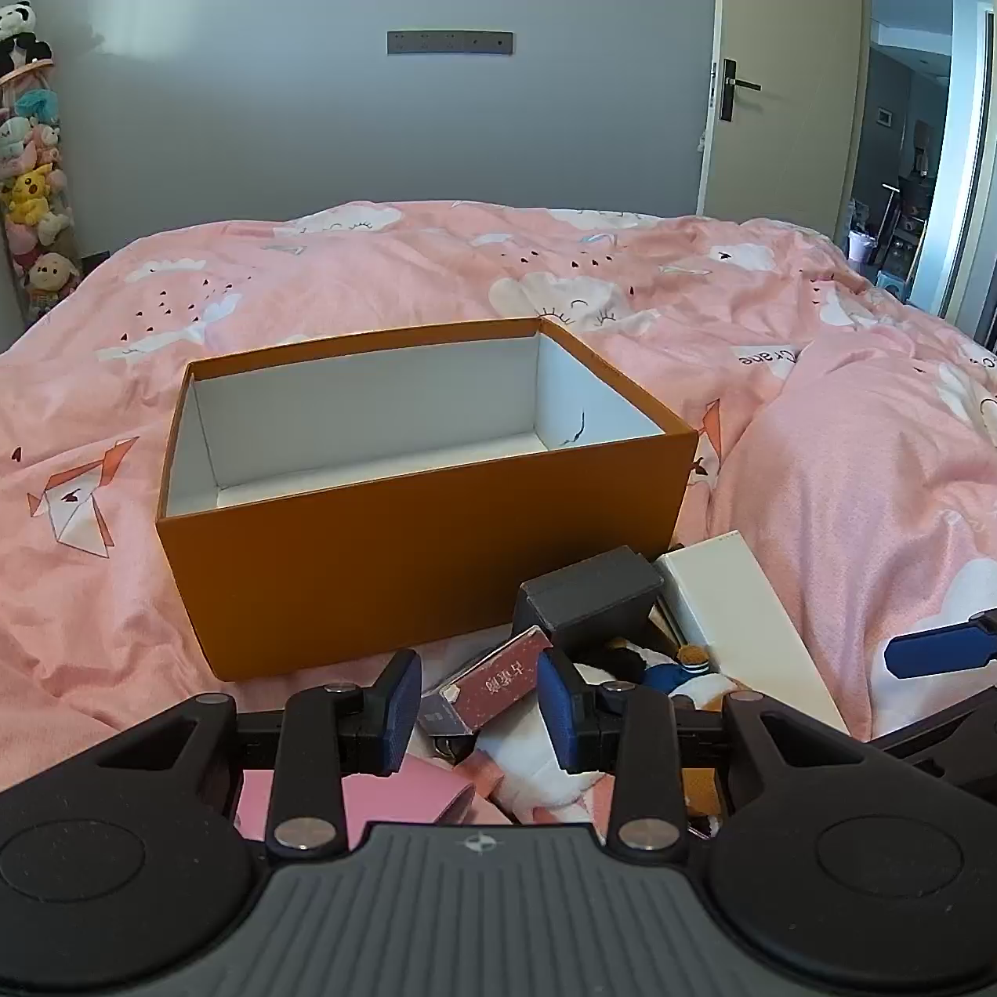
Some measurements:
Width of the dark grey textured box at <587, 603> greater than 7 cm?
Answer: No
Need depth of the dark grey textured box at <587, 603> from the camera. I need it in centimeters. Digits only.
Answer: 29.1
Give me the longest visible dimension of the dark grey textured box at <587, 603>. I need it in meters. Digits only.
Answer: 0.085
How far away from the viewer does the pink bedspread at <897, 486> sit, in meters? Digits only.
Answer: 0.287
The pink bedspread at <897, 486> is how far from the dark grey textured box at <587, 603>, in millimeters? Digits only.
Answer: 208
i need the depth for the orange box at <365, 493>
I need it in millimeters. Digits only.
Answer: 272
